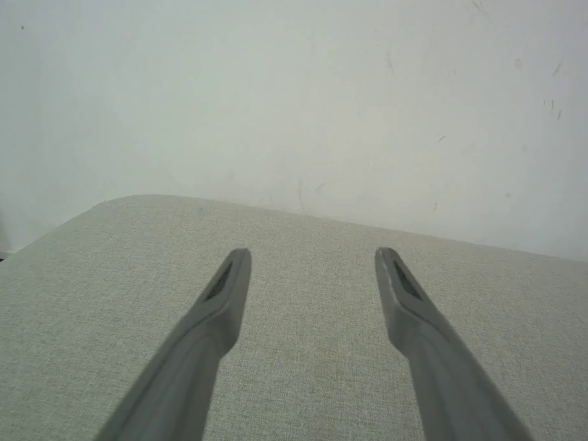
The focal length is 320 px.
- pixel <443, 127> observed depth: 526 millimetres.
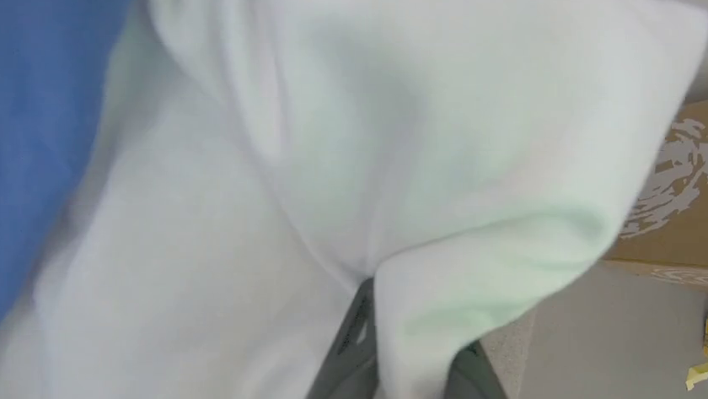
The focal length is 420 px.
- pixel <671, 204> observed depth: 540 millimetres.
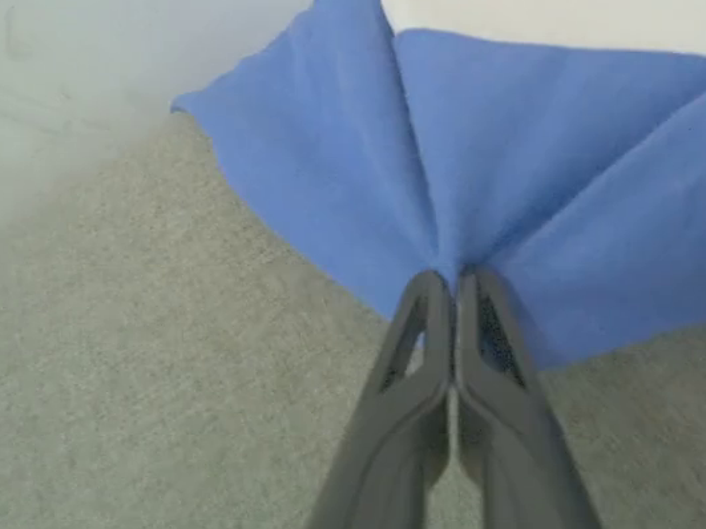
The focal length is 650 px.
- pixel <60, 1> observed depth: 347 millimetres.
